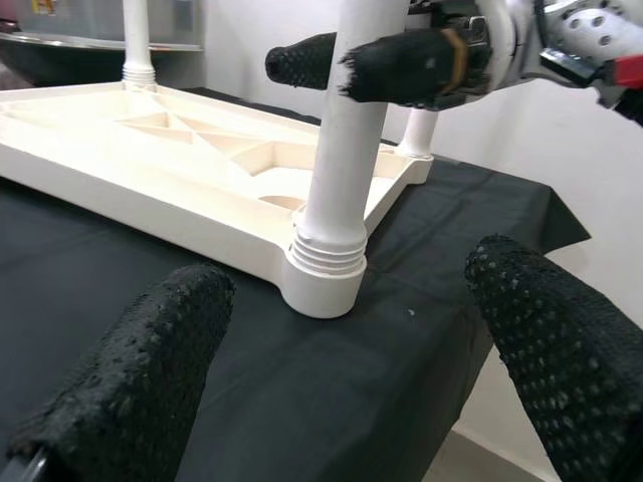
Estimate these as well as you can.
Prompt: Quick one: how much further out is point (499,47) than point (550,305)?
Response: about 172 millimetres

Prompt: Point (356,402) vs point (543,358), which is nearer the lens?
Response: point (543,358)

Prompt: For this image, determine the depth of point (200,303).
Response: about 83 millimetres

Prompt: What's the z-distance of point (205,42) from the camera?
Response: about 977 millimetres

